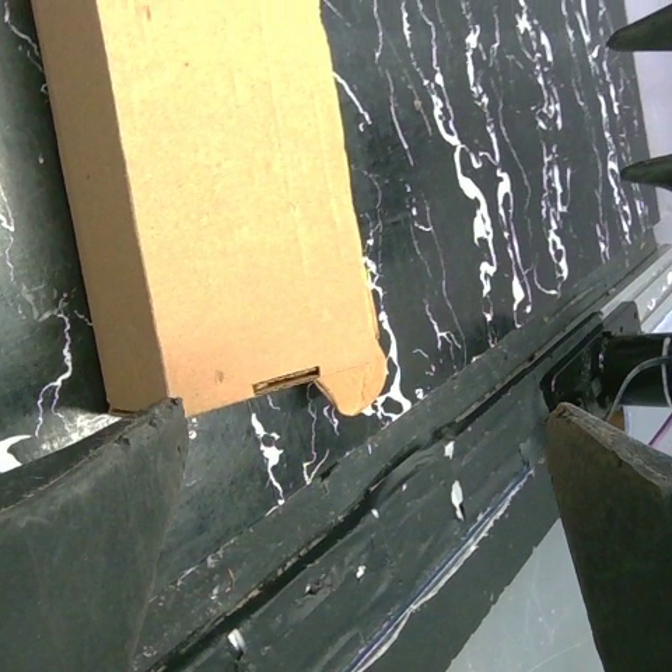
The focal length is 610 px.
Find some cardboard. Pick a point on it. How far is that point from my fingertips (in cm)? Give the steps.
Where the fingertips would meet: at (364, 414), depth ~ 14.9 cm
Cardboard: at (193, 84), depth ~ 19.2 cm
Ahead = object depth - fingertip depth = 19.2 - 14.9 = 4.3 cm
Right of the fingertips ~ -5.5 cm
Down from the fingertips ~ -10.0 cm
Distance = sqrt(ahead**2 + right**2 + down**2) = sqrt(4.3**2 + (-5.5)**2 + (-10.0)**2) = 12.2 cm
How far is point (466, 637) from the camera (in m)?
0.38
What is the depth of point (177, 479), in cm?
14.4
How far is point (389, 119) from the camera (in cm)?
34.2
